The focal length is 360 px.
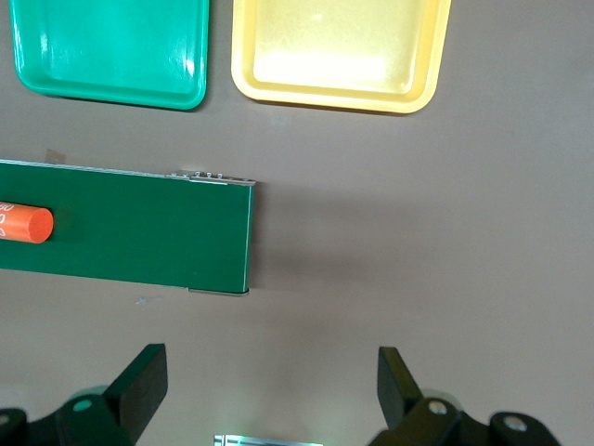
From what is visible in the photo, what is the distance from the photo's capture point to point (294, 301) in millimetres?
569

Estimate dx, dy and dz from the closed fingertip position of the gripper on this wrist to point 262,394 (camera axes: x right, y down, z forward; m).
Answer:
(-0.053, 0.233, 0.452)

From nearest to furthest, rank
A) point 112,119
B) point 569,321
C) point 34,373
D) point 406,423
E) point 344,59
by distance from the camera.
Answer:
point 406,423 < point 344,59 < point 112,119 < point 569,321 < point 34,373

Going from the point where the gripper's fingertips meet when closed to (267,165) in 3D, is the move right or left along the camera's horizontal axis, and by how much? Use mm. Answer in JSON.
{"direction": "left", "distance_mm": 35}

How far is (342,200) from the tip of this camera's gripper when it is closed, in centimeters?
38.2

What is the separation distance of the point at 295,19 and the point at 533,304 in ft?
1.796

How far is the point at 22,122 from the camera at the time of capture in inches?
20.19

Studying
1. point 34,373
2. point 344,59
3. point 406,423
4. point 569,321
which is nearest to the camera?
point 406,423

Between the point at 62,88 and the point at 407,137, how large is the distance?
1.557 ft

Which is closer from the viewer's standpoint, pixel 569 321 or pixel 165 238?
pixel 165 238

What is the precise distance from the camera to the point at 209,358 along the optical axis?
0.601m

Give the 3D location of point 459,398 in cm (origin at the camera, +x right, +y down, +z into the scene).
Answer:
(27.3, 29.5, 60.5)

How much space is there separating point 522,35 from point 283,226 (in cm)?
40.8

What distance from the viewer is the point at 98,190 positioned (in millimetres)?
464

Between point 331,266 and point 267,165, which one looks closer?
point 267,165

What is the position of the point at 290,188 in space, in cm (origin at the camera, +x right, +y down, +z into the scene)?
(-1.2, -5.3, 52.4)

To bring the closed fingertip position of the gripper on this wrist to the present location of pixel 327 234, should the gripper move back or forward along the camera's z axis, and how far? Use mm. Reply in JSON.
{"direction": "forward", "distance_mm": 376}

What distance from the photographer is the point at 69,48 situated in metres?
0.484

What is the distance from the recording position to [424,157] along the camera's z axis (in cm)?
50.6

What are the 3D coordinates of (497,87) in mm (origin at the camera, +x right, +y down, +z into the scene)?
(266, -184, 480)

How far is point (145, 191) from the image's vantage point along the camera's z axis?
1.518ft

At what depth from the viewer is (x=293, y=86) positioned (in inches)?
18.95

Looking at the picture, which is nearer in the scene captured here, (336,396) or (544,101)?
(544,101)

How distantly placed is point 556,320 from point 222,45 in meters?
0.648

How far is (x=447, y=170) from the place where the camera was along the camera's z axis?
510 mm

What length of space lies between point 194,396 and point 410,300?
0.404m

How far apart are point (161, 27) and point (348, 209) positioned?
0.355 metres
